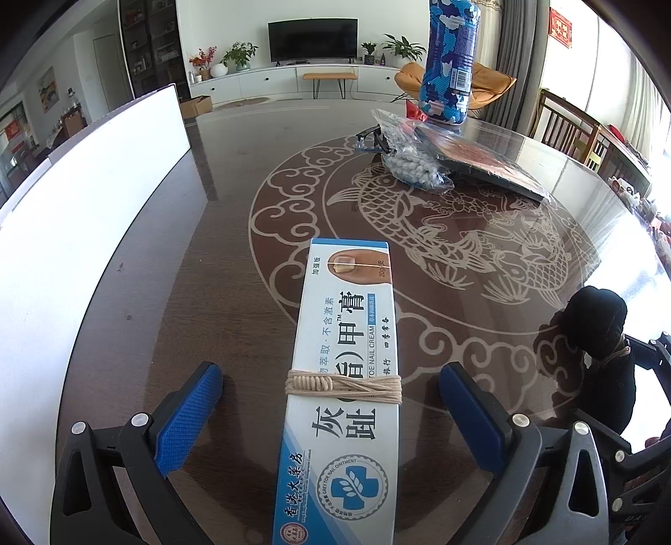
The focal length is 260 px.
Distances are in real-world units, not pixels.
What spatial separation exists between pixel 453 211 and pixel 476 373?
0.145 metres

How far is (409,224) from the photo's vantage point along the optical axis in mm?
191

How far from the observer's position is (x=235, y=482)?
9.2cm

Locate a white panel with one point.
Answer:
[84,210]

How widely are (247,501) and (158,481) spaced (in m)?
0.072

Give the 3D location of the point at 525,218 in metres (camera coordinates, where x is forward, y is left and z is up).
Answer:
(0.207, -0.209, 0.077)

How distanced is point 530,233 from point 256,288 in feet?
0.831

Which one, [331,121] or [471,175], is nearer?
[471,175]

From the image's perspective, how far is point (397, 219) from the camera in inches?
7.65

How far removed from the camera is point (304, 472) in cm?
7.3

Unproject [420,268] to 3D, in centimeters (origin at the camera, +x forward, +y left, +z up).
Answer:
(16.5, -6.2, 1.5)

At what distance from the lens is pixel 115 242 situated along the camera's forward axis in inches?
7.15

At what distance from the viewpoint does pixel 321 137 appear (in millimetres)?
293

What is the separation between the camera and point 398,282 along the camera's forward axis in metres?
0.158

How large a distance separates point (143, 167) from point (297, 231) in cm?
20.7

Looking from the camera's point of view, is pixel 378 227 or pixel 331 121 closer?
pixel 378 227

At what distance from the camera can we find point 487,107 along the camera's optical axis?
1.882m
